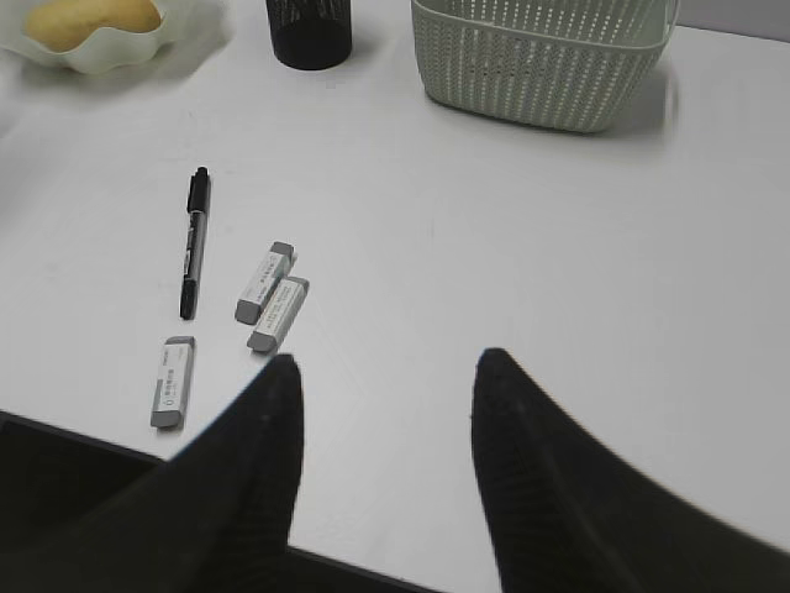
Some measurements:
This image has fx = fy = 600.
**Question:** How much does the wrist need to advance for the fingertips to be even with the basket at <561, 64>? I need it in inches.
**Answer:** 14

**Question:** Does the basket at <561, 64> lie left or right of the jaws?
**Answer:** right

